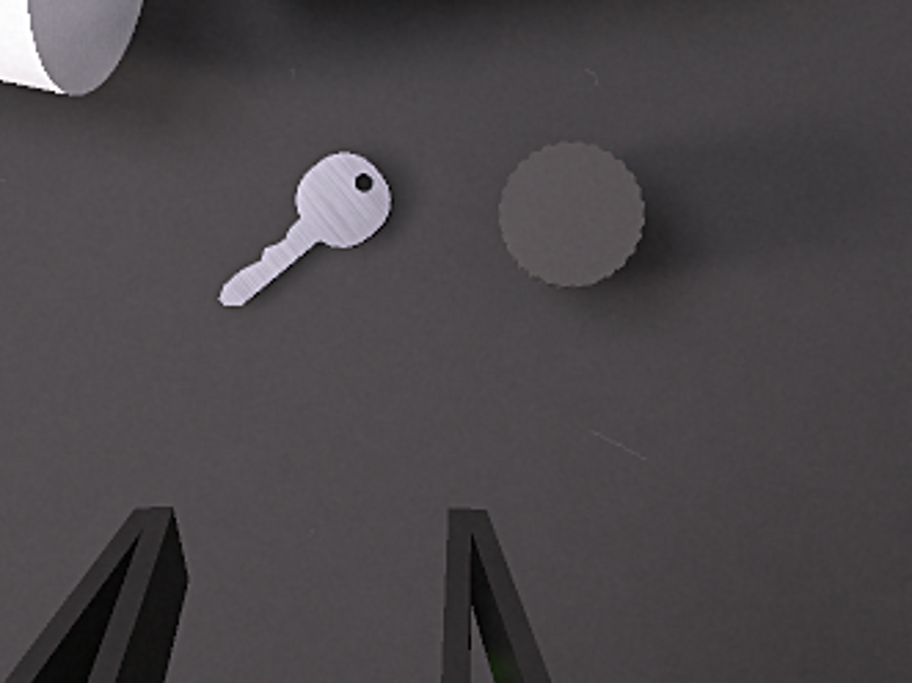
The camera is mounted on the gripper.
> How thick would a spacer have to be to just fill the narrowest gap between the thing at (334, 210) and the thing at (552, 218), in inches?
1 inch.
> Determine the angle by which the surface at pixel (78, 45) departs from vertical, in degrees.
0 deg.
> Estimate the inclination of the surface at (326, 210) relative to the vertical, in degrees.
90 deg.
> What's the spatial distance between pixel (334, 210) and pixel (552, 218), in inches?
2 inches.
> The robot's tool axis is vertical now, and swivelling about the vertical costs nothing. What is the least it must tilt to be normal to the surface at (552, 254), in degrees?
0 deg.
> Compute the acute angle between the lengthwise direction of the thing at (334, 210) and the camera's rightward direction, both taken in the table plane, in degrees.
40 deg.
